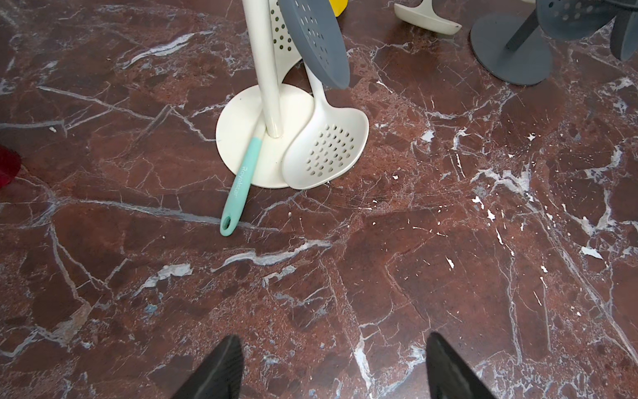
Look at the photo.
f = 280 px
Would you say the spot at (x=408, y=147) is behind the spot at (x=217, y=311), depth-wise, from the camera's view? -> yes
Find the depth of the spot at (x=55, y=94). Answer in millimeters. Number only. -> 348
Is the spot at (x=389, y=243) more distant from the camera than 220mm? -> yes
Less than 500mm between the lens and the spot at (x=156, y=84)? -> yes
